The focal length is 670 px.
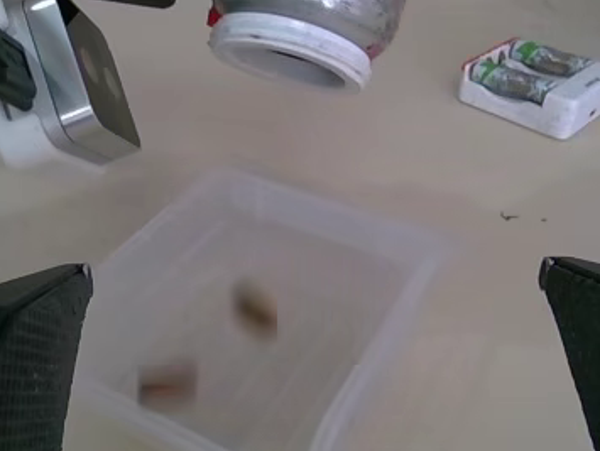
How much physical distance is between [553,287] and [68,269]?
0.073 m

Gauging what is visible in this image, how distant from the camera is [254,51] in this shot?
16.5 cm

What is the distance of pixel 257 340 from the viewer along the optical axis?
9.87 inches

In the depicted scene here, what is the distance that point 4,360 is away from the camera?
70 millimetres

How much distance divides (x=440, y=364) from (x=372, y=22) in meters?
0.134

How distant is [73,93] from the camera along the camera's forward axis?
15.9 cm

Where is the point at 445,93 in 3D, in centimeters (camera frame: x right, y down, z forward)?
(9.3, -8.5, 43.3)

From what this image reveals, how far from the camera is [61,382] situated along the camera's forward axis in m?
0.087

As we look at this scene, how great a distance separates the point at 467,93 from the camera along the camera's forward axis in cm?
41.3

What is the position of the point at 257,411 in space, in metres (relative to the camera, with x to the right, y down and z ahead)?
(-0.014, 0.062, 0.222)

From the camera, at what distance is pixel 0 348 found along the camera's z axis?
69 mm

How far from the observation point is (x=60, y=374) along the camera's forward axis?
0.284ft

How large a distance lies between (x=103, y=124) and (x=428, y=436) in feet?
0.467

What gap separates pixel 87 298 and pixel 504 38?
46.1 centimetres

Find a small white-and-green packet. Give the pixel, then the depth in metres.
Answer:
[541, 86], 0.379 metres
